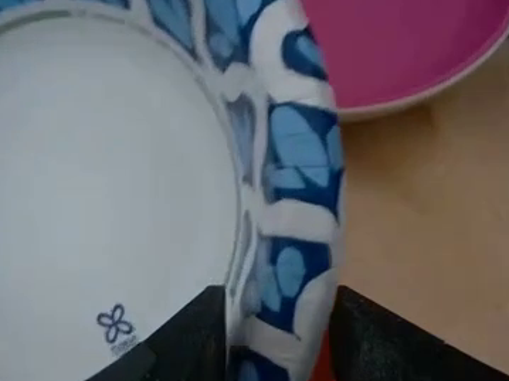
For pointing at the pink plate at (409, 43), the required shift in the wrist image is up.
For pointing at the blue-and-white plate at (54, 184), the required shift in the wrist image is up.
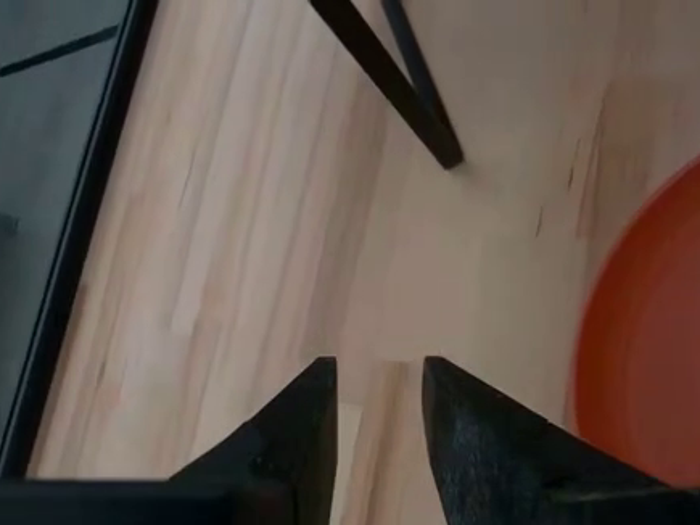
For pointing at the black shelf leg at (388, 81), the required shift in the wrist image is up.
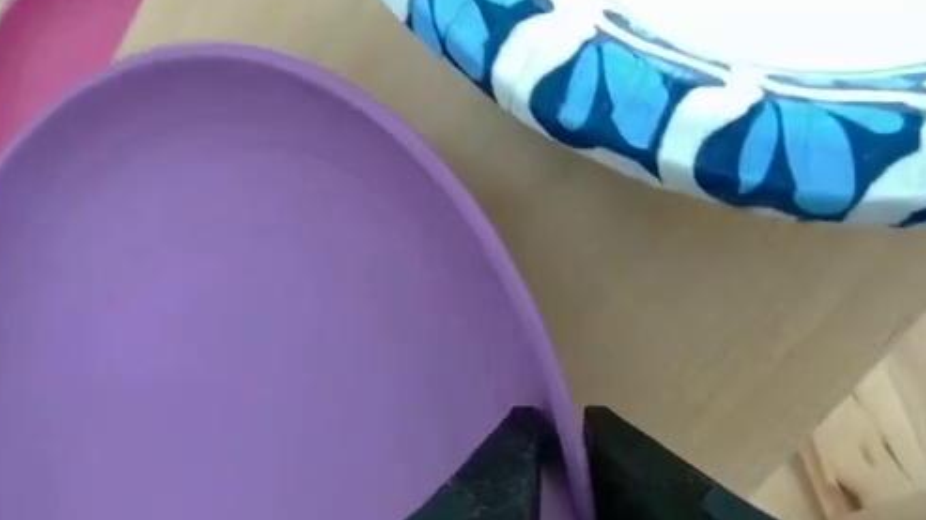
For pointing at the shelf board at (759, 305), the required shift in the wrist image is up.
